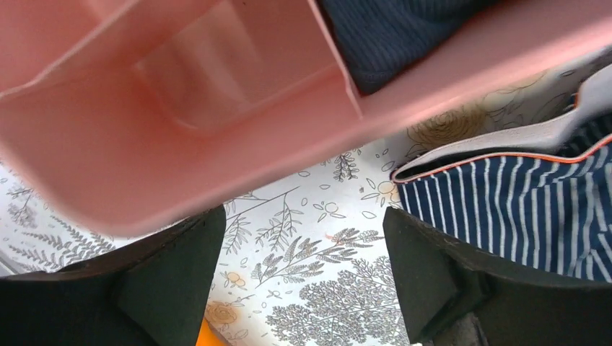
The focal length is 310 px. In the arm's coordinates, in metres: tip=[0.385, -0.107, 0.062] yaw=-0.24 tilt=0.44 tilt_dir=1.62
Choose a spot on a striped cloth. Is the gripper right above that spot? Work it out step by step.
Striped cloth: pixel (521, 203)
Spot straight below the gripper: (313, 175)
Error right in the image ~ 0.114 m
Error up in the image ~ -0.004 m
Image right, in the arm's axes = (cos(yaw), sin(yaw)) = (cos(-0.24), sin(-0.24)) = (0.971, -0.238)
Image up, in the arm's axes = (-sin(yaw), cos(yaw)) = (0.238, 0.971)
Move = error right * image right + error up * image up = 0.114 * (0.971, -0.238) + (-0.004) * (0.238, 0.971) = (0.110, -0.031) m
Goal = tip + move = (0.385, -0.107) + (0.110, -0.031) = (0.495, -0.138) m
Distance to move = sqrt(0.110**2 + (-0.031)**2) = 0.114 m
Lined up (within 0.02 m)? 0.114 >= 0.02, so no
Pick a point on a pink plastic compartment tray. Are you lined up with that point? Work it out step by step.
Pink plastic compartment tray: pixel (177, 100)
Spot straight below the gripper: (313, 175)
Error right in the image ~ -0.080 m
Error up in the image ~ 0.043 m
Image right, in the arm's axes = (cos(yaw), sin(yaw)) = (cos(-0.24), sin(-0.24)) = (0.971, -0.238)
Image up, in the arm's axes = (-sin(yaw), cos(yaw)) = (0.238, 0.971)
Move = error right * image right + error up * image up = -0.080 * (0.971, -0.238) + 0.043 * (0.238, 0.971) = (-0.067, 0.061) m
Goal = tip + move = (0.385, -0.107) + (-0.067, 0.061) = (0.318, -0.046) m
Distance to move = sqrt((-0.067)**2 + 0.061**2) = 0.091 m
Lined up (within 0.02 m)? 0.091 >= 0.02, so no
